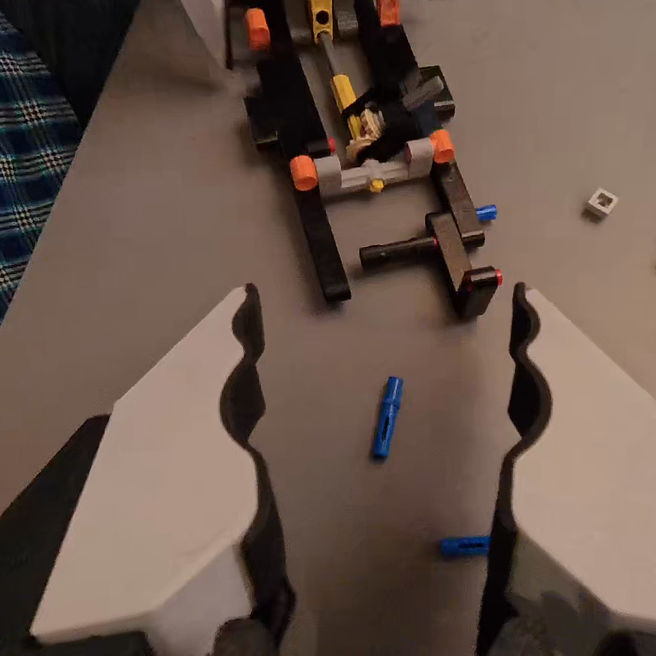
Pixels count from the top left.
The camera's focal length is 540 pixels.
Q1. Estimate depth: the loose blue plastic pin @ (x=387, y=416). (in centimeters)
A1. 15.7

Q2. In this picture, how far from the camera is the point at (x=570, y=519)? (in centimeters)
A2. 6.9

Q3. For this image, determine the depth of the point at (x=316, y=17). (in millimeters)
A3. 216

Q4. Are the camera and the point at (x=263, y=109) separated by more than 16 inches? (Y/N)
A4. N.

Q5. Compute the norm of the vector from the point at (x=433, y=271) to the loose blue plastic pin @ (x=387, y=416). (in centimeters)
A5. 5.4

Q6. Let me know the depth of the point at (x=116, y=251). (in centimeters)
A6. 19.7

